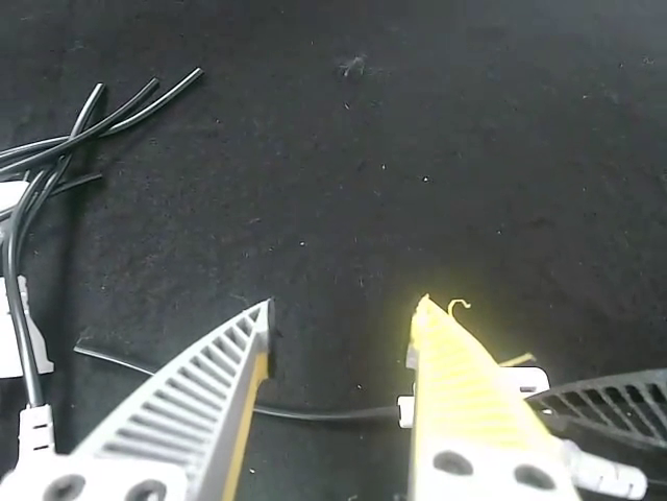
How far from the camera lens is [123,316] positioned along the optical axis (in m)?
0.205

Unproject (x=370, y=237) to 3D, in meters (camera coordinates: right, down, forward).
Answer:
(0.024, -0.003, 0.232)

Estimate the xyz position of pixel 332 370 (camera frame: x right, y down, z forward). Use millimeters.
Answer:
(5, 53, 199)

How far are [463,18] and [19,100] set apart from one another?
279 mm

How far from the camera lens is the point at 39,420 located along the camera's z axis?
16.9 cm

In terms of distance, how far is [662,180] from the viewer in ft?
0.849

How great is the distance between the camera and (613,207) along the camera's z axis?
0.248 metres

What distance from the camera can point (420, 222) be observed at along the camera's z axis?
0.238 metres

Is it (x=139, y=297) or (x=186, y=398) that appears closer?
(x=186, y=398)

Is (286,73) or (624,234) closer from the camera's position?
(624,234)

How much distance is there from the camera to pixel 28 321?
0.186 meters

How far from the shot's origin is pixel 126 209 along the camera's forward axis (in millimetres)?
232

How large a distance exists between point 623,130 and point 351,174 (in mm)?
164

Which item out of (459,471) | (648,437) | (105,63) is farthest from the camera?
(105,63)

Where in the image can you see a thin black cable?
(334, 413)

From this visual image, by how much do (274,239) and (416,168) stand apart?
87 millimetres

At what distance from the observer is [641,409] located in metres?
0.106

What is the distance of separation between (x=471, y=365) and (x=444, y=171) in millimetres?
177
